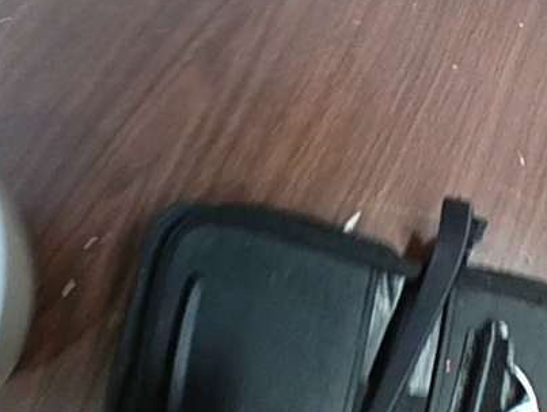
Q: the depth at the point at x=441, y=87? Answer in m. Format: JSON
A: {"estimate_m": 0.211}
Q: the depth at the point at x=69, y=113? Answer in m. Format: JSON
A: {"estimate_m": 0.202}
Q: the depth at the point at x=244, y=37? Answer in m. Format: JSON
A: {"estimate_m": 0.215}
Q: the depth at the point at x=95, y=242? Answer in m. Format: JSON
A: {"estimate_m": 0.186}
